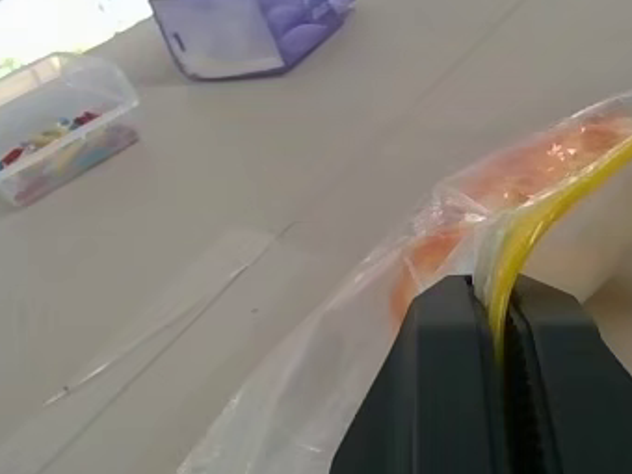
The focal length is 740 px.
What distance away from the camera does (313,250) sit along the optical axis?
307mm

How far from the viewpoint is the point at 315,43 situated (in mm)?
494

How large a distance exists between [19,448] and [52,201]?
0.634 feet

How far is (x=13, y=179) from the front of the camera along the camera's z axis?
431mm

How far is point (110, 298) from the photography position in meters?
0.327

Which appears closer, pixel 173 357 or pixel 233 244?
pixel 173 357

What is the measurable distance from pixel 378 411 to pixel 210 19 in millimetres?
444

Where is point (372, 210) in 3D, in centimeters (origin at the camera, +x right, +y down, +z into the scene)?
(2.5, -1.1, 31.6)

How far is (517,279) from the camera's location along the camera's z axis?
8.8 centimetres

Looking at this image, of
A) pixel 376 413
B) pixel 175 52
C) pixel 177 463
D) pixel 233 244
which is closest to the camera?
pixel 376 413

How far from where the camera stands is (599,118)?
195mm

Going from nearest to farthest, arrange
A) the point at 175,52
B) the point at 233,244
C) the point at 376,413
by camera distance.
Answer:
the point at 376,413
the point at 233,244
the point at 175,52

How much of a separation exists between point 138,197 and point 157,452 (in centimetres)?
18.9

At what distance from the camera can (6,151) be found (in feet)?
1.524

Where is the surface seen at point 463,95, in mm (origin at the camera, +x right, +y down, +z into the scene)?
(77, -73, 377)

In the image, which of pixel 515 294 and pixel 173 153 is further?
pixel 173 153

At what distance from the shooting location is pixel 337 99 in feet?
1.396

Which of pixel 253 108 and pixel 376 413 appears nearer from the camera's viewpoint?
pixel 376 413

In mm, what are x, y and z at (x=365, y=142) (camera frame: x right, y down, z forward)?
(25, -47, 371)

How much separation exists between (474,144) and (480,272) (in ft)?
0.838

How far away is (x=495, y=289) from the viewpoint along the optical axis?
0.277 feet

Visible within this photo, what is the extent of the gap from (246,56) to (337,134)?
0.424 ft

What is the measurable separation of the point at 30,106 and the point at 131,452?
30.9cm
